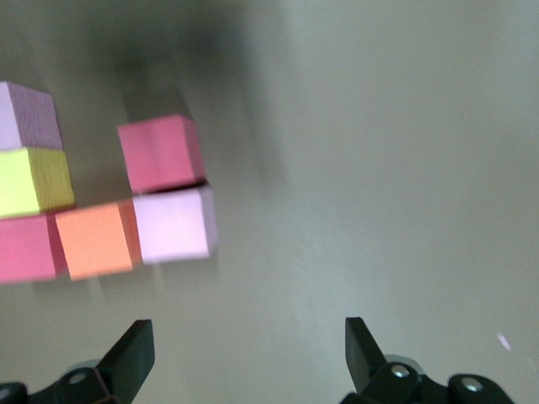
- The pink block at (x=162, y=149), left of the hand or right of it?
= left
- Robot, how far forward along the gripper's axis is the pink block at (x=162, y=149) from your fingertips? In mm, please. Leave out the unit.
= 147
- How much left-right adjustment before the fingers are lined up with the pink cube at (x=32, y=257)? In mm, please.
= left: 214
- Could you tell me the side and height adjustment to line the gripper up with the orange cube at (x=98, y=235)? In mm, please.
= left: 149, up: 14
